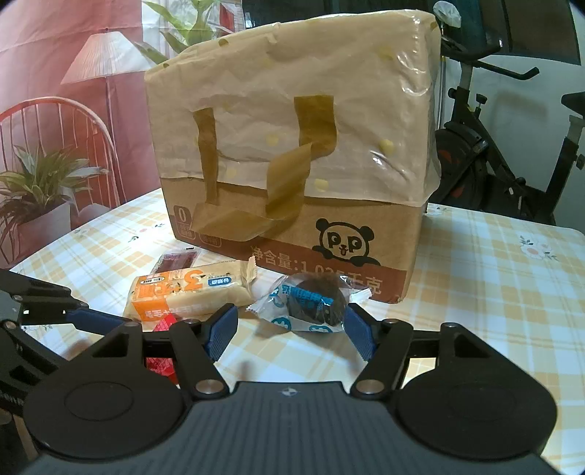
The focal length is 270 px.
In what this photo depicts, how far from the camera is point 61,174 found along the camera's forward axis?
41.5cm

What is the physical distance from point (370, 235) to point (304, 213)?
5.3 cm

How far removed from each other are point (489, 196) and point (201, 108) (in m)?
1.20

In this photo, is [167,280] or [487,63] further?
[487,63]

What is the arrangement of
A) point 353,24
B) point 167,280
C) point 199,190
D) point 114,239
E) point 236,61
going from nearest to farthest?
point 353,24, point 236,61, point 167,280, point 199,190, point 114,239

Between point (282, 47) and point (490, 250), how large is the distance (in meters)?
0.29

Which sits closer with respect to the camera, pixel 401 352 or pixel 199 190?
pixel 401 352

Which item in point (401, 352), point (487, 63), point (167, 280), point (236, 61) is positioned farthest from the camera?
point (487, 63)

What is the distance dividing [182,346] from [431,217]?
358 mm

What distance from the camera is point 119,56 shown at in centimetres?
43.2

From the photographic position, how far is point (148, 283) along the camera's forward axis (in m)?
0.21

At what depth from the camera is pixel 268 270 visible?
0.858 feet

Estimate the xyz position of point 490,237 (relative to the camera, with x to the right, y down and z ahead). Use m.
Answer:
(0.256, -0.005, 0.280)

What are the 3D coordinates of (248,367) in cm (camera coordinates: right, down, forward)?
(-2.7, 8.3, 16.6)

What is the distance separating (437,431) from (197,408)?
49mm

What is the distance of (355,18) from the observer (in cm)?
11.9

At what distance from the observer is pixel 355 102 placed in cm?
14.8

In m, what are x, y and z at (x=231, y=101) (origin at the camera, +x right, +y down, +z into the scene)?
(-0.046, -0.111, 0.194)

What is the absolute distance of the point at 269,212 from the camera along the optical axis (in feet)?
0.68

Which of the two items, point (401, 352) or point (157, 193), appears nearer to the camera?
point (401, 352)

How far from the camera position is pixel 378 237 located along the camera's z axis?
185 millimetres

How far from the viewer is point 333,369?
0.16 metres

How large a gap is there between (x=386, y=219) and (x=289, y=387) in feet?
0.47
